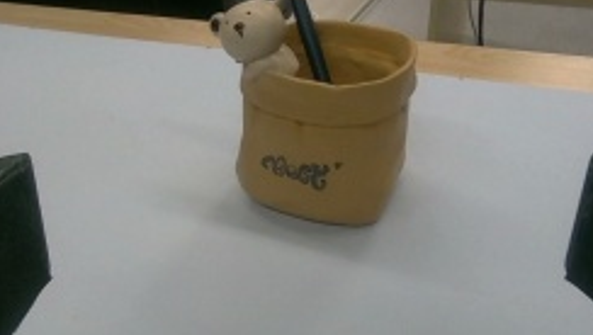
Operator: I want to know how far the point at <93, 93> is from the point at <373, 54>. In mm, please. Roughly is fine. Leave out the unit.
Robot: 228
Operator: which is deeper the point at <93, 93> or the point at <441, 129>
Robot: point at <93, 93>
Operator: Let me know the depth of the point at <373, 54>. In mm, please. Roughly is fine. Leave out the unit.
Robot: 260
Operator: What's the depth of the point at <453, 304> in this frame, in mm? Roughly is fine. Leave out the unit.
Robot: 215
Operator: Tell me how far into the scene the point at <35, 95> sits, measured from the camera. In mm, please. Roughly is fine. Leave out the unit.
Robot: 391
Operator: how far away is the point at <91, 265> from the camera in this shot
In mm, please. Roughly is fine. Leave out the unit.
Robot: 244
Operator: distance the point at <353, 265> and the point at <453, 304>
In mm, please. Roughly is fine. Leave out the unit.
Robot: 45
